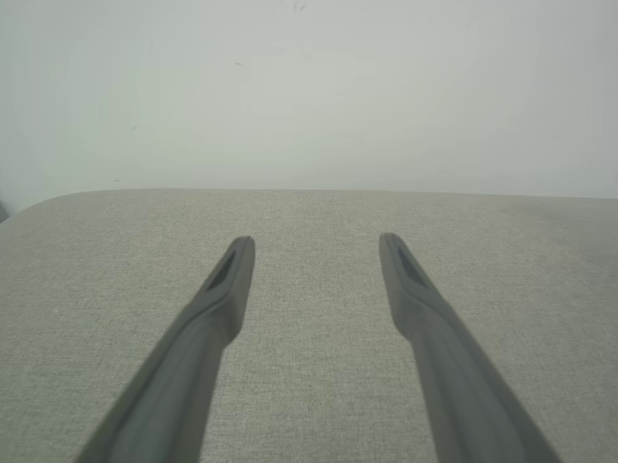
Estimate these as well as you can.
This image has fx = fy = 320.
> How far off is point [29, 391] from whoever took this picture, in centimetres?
21.5 centimetres
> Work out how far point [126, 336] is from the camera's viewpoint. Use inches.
9.8 inches
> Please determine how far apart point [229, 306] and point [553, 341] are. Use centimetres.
27.9 centimetres
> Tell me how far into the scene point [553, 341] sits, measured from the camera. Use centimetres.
24.0 centimetres
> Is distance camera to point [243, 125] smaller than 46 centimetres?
no
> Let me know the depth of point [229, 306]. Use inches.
3.1 inches
